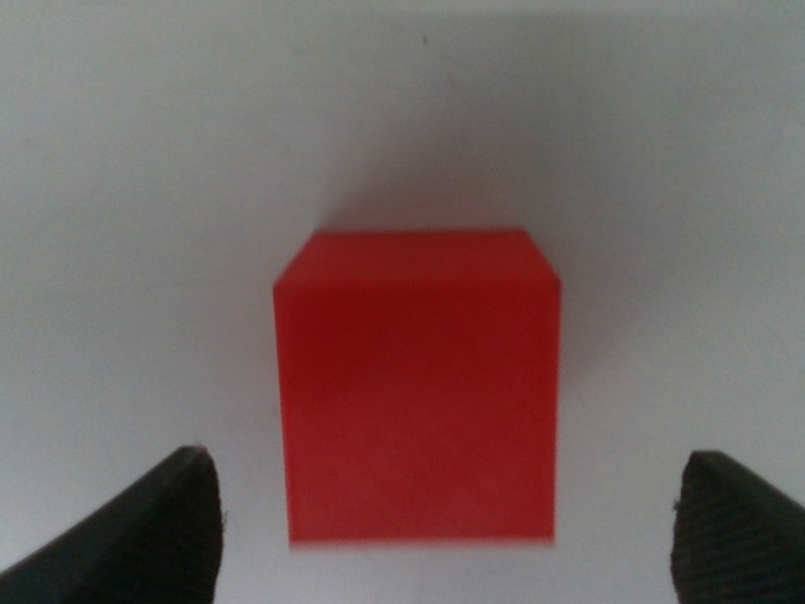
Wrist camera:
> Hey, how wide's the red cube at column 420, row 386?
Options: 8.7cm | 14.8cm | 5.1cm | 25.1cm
5.1cm
